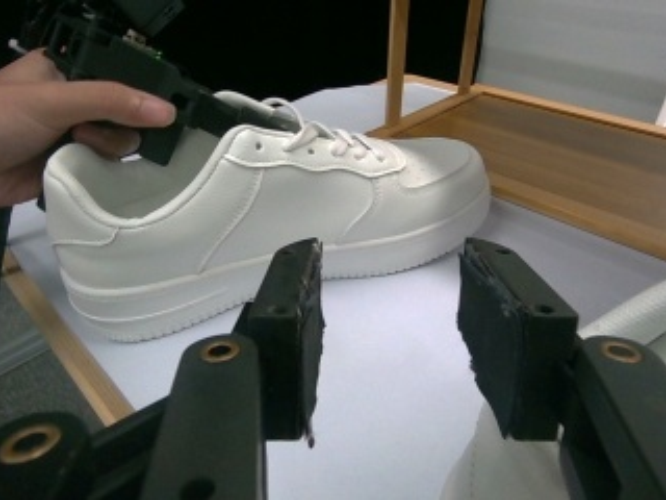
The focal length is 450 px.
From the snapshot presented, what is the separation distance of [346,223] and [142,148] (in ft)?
0.403

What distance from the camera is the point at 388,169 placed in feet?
0.901

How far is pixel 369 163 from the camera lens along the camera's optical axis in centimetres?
27.1

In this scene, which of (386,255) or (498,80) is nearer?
(386,255)

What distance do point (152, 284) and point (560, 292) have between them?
243 millimetres

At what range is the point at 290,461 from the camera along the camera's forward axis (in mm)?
204

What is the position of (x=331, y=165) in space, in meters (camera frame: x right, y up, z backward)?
(0.000, 0.048, -0.258)

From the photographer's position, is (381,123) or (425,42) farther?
(425,42)

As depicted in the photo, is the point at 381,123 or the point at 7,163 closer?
the point at 7,163

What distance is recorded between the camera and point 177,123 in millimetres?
255

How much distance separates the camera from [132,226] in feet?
0.756

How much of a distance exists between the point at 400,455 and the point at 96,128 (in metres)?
0.223

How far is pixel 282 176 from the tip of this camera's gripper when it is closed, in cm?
14.9

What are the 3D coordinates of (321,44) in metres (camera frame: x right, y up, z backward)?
(-0.035, 0.637, -1.405)

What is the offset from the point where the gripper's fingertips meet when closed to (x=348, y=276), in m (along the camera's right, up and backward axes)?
(-0.004, -0.011, -0.183)

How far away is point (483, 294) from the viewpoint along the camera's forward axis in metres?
0.087

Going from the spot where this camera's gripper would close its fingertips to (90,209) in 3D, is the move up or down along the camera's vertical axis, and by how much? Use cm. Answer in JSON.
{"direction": "up", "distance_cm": 2.6}

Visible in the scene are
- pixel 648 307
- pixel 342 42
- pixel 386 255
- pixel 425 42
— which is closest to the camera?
pixel 648 307

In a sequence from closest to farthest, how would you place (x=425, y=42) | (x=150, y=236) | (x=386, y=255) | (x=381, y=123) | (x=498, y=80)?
(x=150, y=236) → (x=386, y=255) → (x=381, y=123) → (x=425, y=42) → (x=498, y=80)

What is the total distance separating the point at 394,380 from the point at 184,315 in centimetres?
12.6

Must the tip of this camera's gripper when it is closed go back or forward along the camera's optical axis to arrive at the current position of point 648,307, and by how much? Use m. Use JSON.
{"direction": "forward", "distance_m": 0.039}

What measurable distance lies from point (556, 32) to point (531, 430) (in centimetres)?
203.1

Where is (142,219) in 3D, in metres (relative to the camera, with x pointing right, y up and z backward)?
(-0.096, 0.015, -0.232)

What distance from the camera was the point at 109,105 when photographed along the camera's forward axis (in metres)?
0.225

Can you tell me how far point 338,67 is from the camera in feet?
4.880

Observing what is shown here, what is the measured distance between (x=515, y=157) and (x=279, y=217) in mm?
265

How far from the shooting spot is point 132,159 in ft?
0.877
